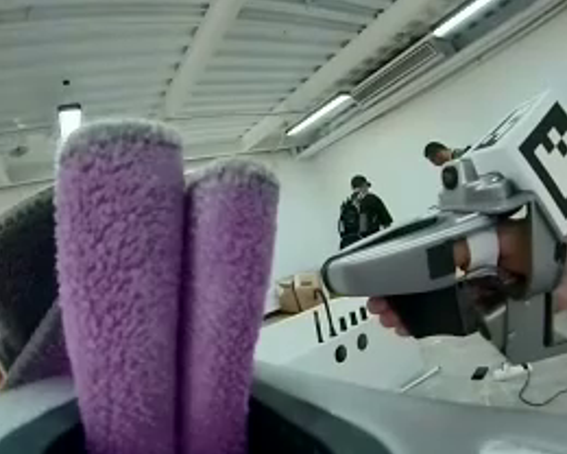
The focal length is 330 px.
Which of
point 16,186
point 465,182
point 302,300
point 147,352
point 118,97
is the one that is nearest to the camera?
point 147,352

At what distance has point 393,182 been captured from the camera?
504.9 cm

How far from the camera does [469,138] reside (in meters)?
4.021

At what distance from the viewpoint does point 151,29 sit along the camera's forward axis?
199.9 cm

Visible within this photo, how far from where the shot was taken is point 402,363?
240.7 cm

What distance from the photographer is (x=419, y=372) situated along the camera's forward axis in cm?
248.5

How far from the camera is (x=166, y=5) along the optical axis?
6.019 ft

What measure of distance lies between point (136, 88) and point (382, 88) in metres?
3.023

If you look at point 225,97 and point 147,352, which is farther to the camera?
point 225,97

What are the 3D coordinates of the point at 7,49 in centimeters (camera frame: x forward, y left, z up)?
(148.1, 174.7, 121.1)

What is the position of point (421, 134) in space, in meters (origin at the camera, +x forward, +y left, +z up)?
(4.499, -1.902, 1.196)

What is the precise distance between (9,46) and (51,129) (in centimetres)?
141.2

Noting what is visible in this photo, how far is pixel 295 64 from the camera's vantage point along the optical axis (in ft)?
10.987

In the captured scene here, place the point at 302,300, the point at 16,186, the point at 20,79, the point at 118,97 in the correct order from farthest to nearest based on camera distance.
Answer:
the point at 302,300
the point at 16,186
the point at 118,97
the point at 20,79

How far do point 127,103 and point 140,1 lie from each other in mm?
1409

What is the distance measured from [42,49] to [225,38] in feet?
4.820

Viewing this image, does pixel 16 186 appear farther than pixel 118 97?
Yes

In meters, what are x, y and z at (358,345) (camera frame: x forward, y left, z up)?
(2.165, -0.500, -0.751)

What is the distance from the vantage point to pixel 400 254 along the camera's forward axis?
205 mm

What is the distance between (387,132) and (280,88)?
188.6 centimetres

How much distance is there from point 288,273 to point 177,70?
11.390 ft

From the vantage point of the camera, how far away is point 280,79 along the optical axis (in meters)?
3.610

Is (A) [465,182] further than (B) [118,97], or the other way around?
(B) [118,97]
